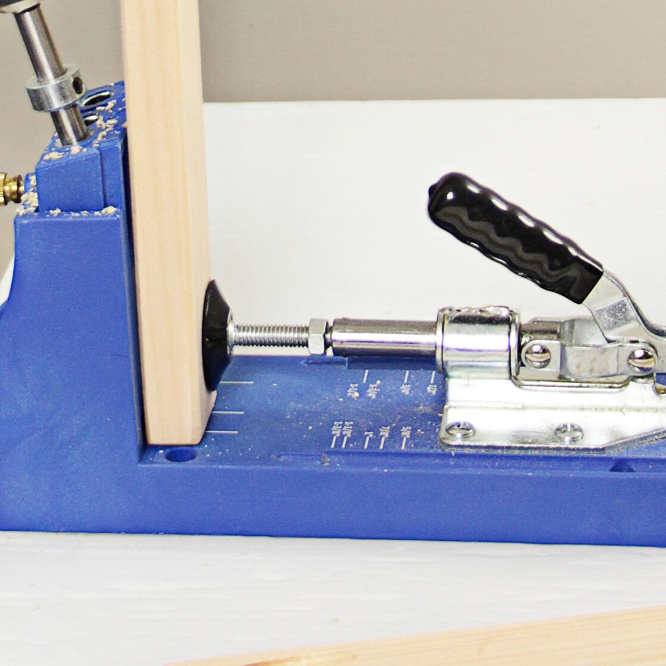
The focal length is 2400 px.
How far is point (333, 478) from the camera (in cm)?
68.8
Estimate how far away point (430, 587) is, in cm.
66.8
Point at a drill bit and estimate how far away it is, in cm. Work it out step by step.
Position in the image: (51, 78)
Opposite edges: (25, 8), (76, 141)
Size in the image = sqrt((76 - 25)^2 + (141 - 8)^2) = 142 px
Real size ≈ 4.1 cm
Distance = focal length * real size / size in the image = 2400 * 4.1 / 142 = 69.3 cm
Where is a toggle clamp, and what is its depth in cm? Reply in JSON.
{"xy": [512, 353], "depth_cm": 70.4}
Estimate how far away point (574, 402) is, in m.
0.702
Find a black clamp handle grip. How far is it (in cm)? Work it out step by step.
Position in the image: (511, 237)
Opposite edges: (432, 188), (593, 286)
Size in the image = sqrt((593 - 432)^2 + (286 - 188)^2) = 188 px
Real size ≈ 5.5 cm
Distance = focal length * real size / size in the image = 2400 * 5.5 / 188 = 70.2 cm
